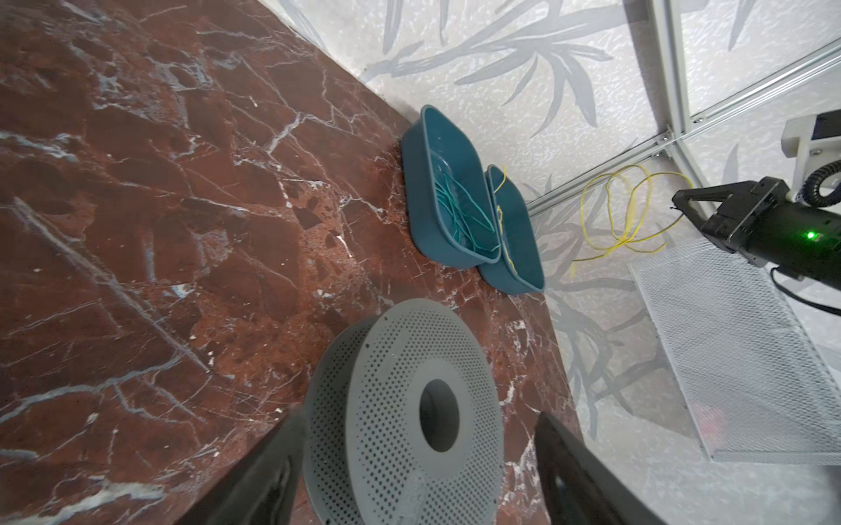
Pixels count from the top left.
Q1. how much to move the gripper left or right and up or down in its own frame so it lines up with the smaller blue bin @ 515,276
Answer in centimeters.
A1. 16.9 to the right, 15.8 down

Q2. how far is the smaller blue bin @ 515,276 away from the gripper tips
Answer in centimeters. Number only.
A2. 44.1

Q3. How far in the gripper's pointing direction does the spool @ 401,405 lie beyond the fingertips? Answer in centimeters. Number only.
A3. 10.0

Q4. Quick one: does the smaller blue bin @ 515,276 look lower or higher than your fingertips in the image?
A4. higher

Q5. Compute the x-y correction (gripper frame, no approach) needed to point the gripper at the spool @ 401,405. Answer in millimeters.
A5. 12 to the left, 113 down

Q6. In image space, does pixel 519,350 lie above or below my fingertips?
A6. above

